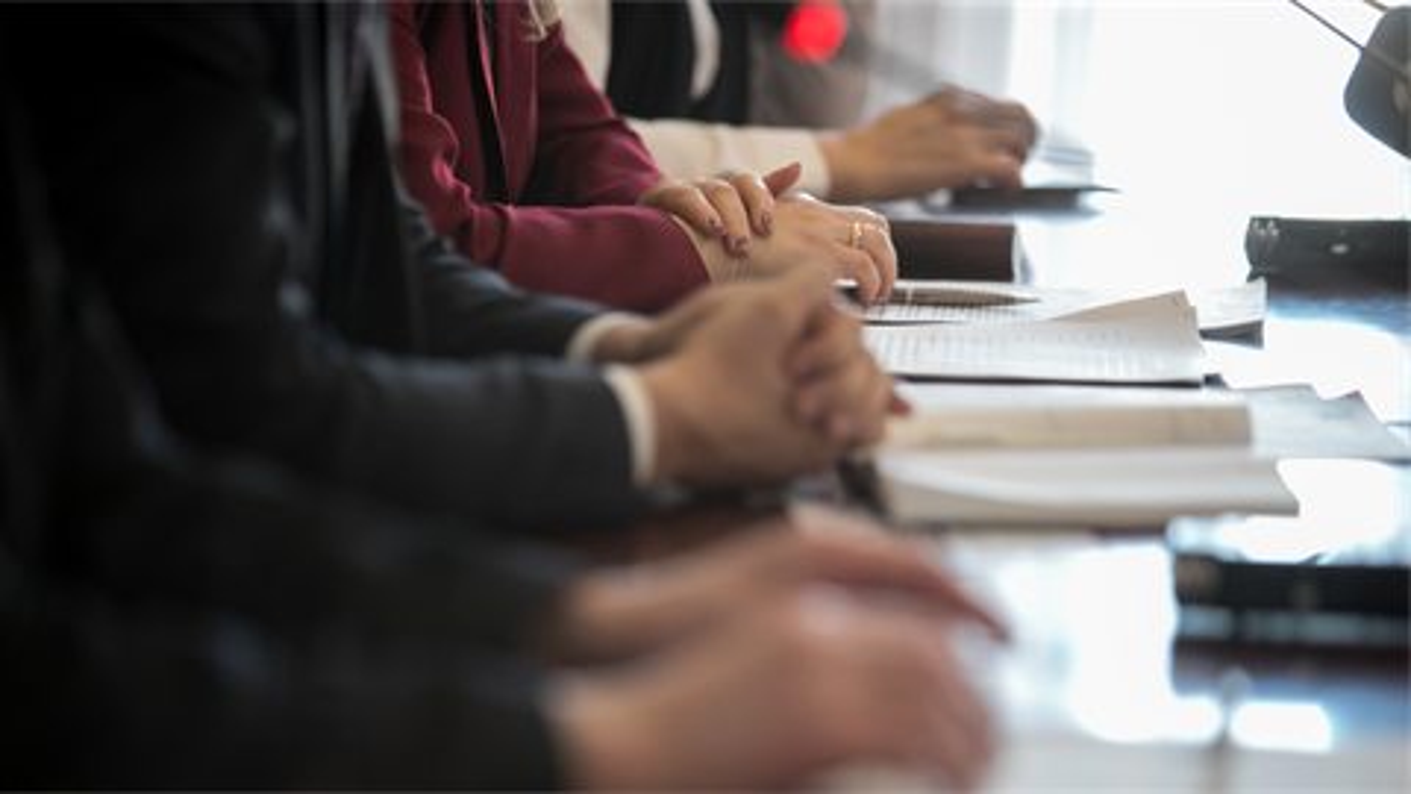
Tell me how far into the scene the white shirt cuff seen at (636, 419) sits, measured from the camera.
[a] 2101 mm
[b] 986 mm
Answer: [b] 986 mm
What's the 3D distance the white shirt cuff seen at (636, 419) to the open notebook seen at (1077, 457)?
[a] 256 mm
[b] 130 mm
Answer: [a] 256 mm
